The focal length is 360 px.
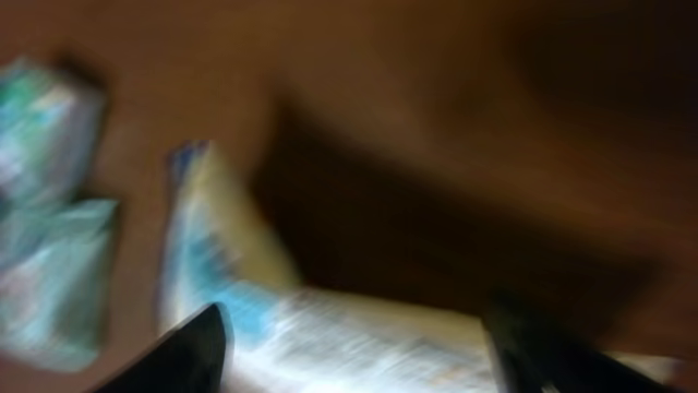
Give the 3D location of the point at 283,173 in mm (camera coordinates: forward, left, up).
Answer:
(203, 36, 13)

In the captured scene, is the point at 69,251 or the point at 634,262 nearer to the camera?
the point at 634,262

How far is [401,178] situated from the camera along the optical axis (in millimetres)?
185

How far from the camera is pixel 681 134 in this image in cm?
14.9

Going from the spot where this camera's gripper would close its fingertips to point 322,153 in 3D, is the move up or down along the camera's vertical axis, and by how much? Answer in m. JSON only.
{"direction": "up", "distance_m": 0.058}

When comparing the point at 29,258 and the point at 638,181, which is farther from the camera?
the point at 29,258

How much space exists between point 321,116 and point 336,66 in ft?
0.09

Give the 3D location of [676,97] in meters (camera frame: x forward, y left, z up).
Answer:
(0.148, -0.140, 0.041)

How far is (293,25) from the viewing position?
18.9 cm

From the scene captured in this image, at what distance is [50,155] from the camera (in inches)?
8.52

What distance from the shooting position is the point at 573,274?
16.9 cm

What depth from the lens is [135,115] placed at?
22.6cm

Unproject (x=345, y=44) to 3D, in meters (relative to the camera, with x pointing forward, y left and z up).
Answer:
(0.183, 0.000, 0.078)

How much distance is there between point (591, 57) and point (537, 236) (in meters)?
0.08

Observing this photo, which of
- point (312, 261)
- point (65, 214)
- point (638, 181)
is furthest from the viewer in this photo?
point (65, 214)

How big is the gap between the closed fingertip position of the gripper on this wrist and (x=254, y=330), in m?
0.08

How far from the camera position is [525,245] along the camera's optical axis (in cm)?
17.3

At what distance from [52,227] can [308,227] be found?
0.546ft

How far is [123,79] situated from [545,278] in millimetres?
271

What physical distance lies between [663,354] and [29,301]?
0.36 meters

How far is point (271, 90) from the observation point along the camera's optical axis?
0.20m

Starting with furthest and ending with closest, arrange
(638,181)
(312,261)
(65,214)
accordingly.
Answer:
(65,214)
(312,261)
(638,181)

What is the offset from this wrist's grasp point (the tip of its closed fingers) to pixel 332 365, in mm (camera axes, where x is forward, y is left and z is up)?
(61, 6, -40)

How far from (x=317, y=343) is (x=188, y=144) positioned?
0.14 metres

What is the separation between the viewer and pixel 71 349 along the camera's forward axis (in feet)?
0.81

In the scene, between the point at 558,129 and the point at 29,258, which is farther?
the point at 29,258

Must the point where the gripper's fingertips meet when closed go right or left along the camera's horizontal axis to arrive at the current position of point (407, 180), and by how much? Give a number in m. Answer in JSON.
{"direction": "right", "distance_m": 0.032}
